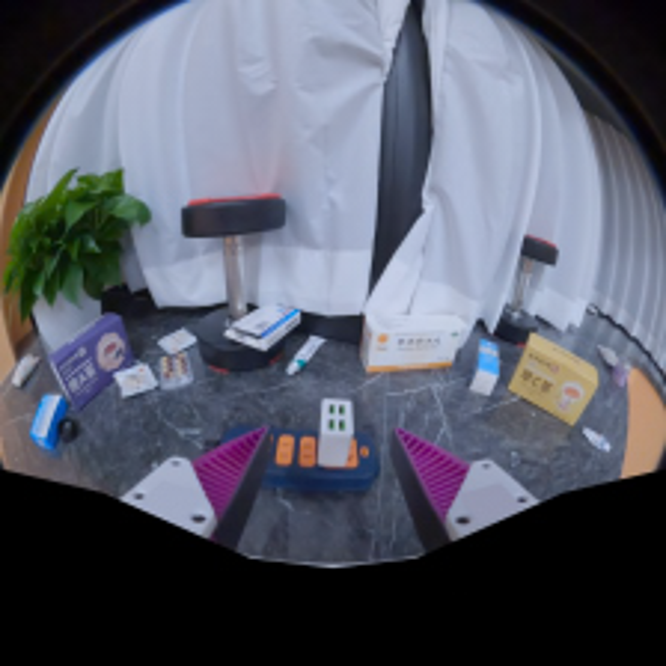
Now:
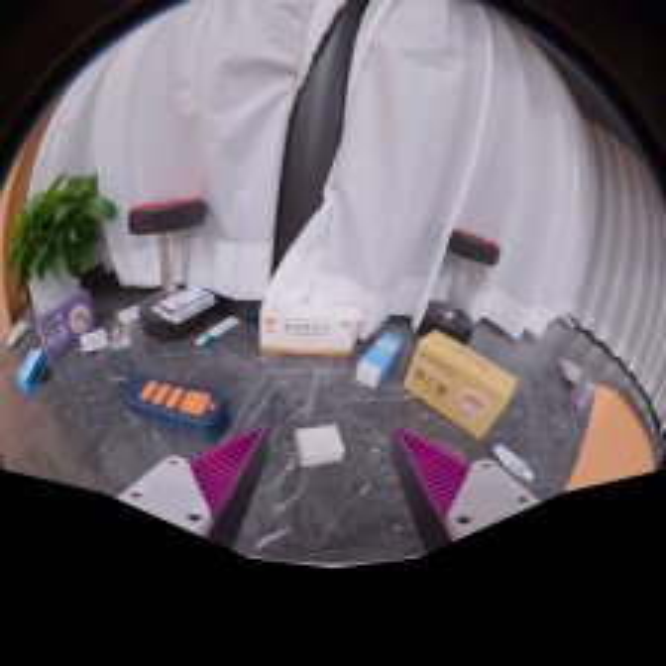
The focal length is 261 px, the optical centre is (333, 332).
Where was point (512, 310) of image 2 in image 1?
[559, 305]
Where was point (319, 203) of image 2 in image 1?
[419, 207]
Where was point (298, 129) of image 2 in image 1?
[391, 125]
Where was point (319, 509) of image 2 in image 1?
hidden
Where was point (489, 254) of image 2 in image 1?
[551, 255]
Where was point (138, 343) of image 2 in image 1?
[202, 378]
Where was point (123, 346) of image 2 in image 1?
[181, 384]
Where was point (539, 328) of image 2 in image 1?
[577, 319]
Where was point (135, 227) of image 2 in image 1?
[193, 228]
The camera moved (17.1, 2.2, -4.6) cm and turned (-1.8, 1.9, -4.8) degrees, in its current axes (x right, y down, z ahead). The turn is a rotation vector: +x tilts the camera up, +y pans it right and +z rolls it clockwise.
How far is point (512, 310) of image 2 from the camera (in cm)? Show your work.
Match in image 1: (559, 305)
Lens distortion: too large to triangulate
Depth: about 67.0 cm
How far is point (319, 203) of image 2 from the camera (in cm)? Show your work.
Match in image 1: (419, 207)
Lens distortion: too large to triangulate
Depth: about 42.2 cm
